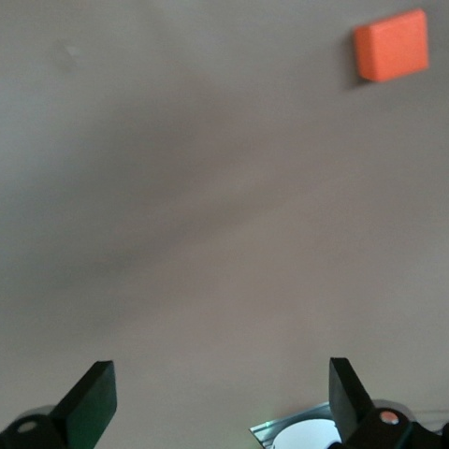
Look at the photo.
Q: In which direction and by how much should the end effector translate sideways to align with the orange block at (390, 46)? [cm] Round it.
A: From here, 14 cm to the right.
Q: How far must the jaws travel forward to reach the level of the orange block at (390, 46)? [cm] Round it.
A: Estimated 19 cm.
